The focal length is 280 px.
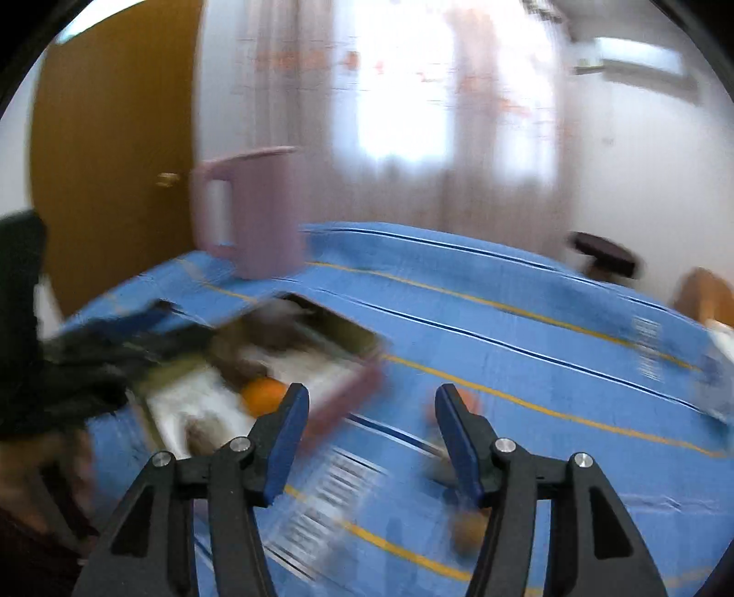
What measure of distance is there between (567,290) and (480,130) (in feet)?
4.115

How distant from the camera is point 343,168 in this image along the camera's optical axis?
3.316 feet

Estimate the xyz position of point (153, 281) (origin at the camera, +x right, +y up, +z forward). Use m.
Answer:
(-0.386, 0.062, 0.391)

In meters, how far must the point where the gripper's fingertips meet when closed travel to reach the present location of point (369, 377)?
0.084

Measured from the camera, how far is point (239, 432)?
0.638ft

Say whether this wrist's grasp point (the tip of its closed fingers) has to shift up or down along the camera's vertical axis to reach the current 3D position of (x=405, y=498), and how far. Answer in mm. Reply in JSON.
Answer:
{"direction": "down", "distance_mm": 82}

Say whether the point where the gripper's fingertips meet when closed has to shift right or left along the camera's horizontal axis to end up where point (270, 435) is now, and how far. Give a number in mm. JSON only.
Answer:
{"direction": "left", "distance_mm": 33}

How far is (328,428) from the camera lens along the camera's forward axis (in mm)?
192

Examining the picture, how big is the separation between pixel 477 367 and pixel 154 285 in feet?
1.675

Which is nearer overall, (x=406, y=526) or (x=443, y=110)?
(x=406, y=526)

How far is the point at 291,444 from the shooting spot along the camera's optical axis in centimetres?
8.7

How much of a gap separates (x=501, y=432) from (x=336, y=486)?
0.132m

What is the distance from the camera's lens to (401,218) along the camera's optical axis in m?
1.271

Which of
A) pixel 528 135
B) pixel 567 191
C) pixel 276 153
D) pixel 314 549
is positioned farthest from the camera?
pixel 567 191

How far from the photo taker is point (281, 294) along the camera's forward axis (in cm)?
29.5

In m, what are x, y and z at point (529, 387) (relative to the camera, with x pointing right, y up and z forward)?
(0.152, -0.069, 0.233)

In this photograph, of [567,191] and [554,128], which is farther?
[567,191]

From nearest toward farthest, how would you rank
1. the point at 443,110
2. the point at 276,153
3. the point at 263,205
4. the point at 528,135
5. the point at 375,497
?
the point at 375,497 < the point at 276,153 < the point at 263,205 < the point at 443,110 < the point at 528,135

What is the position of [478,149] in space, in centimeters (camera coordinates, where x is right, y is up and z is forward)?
(55.0, 84.5, 117.5)

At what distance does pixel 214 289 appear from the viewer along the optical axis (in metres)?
0.409

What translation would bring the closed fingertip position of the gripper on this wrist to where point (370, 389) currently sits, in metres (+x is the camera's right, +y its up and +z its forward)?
(-0.001, -0.022, 0.090)

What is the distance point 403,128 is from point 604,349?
3.873 ft

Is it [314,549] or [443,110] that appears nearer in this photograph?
[314,549]

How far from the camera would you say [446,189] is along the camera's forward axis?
1.307 metres

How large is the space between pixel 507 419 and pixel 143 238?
3.916 feet

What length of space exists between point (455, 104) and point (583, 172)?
1.497 metres

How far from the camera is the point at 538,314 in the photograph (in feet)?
1.079
